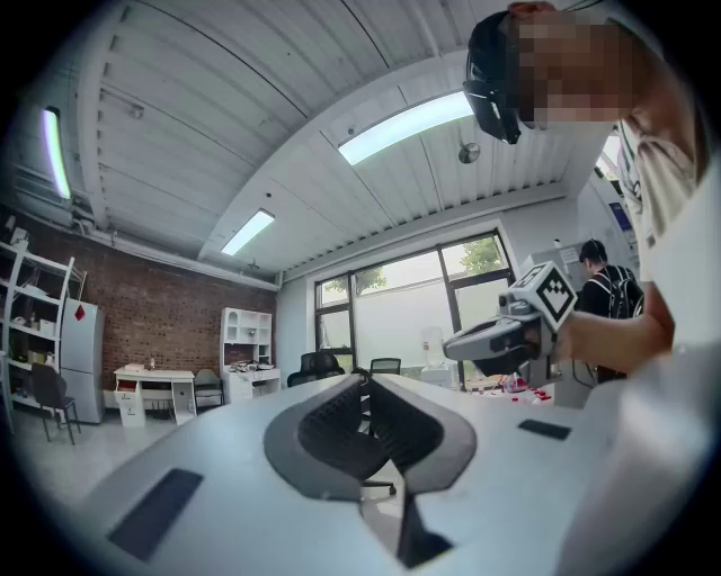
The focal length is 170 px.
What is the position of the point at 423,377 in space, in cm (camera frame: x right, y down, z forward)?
(71.2, 106.1, 179.8)

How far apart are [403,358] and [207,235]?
149.85 inches

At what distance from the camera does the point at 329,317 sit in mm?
3509

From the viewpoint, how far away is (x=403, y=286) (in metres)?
2.846

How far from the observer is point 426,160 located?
1.497 metres

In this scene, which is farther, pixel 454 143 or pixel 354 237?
pixel 354 237

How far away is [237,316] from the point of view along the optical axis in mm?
2909

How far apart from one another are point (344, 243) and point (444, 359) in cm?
243.1

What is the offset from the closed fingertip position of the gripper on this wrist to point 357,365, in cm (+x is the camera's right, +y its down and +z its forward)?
(-9.4, 137.3, 283.8)

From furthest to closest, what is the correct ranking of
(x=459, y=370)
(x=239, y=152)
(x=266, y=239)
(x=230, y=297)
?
(x=230, y=297) → (x=266, y=239) → (x=459, y=370) → (x=239, y=152)

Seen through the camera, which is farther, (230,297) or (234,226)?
(230,297)

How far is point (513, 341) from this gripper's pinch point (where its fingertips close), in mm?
197

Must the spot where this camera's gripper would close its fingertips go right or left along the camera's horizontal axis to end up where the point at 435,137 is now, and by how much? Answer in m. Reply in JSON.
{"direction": "right", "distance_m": 0.692}

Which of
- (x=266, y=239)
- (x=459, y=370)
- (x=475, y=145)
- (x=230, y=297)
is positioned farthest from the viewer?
(x=230, y=297)

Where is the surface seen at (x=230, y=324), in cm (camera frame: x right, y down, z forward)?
(-253.1, 71.4, 274.3)

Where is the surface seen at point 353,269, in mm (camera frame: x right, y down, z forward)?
(-182, -359, 3341)

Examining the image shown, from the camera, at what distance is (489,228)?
2.163 m

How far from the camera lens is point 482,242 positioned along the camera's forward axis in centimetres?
230.1

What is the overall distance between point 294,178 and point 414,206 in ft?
5.223

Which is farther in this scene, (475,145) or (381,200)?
(381,200)

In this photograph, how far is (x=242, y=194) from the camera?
145.7cm

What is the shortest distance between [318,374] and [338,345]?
199.9 centimetres

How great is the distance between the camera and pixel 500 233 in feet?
6.592

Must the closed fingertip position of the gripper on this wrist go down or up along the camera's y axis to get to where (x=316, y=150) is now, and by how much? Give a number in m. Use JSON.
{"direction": "up", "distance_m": 1.368}

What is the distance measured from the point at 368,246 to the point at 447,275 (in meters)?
1.354

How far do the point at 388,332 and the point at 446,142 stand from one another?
2.720 meters

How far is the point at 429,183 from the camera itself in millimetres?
1812
